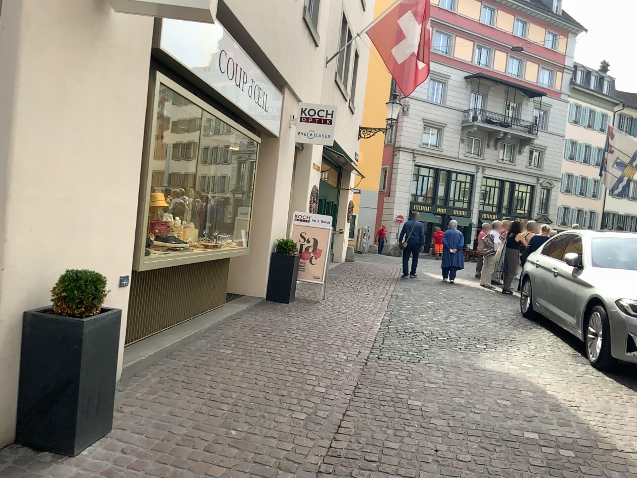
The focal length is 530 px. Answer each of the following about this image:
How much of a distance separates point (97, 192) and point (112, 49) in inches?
34.3

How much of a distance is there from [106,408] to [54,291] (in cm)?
71

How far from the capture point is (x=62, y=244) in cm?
296

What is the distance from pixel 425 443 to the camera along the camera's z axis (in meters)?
3.23

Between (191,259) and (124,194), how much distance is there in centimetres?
128

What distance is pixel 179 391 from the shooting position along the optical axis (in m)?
3.68

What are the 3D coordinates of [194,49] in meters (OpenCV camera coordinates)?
(-1.04, -1.65, 4.61)

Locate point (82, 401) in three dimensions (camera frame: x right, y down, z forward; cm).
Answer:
(-116, 81, 265)

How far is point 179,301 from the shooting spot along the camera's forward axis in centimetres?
491

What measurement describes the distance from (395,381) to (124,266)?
93.7 inches

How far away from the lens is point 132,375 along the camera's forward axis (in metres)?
3.84

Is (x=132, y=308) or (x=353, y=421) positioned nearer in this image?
(x=353, y=421)

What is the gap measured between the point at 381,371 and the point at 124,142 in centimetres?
287

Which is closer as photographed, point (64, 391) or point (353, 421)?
point (64, 391)

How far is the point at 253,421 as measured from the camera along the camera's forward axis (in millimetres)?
3348

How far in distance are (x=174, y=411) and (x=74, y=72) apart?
6.86 feet

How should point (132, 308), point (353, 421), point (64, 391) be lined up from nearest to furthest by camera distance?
point (64, 391)
point (353, 421)
point (132, 308)

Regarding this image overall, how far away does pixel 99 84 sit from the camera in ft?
10.3

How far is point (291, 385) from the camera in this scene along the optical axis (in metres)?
4.10

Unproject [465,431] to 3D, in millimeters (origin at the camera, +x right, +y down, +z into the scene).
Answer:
(989, 1247, 3447)

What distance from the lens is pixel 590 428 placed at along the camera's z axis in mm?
3625

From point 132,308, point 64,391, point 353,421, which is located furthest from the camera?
point 132,308
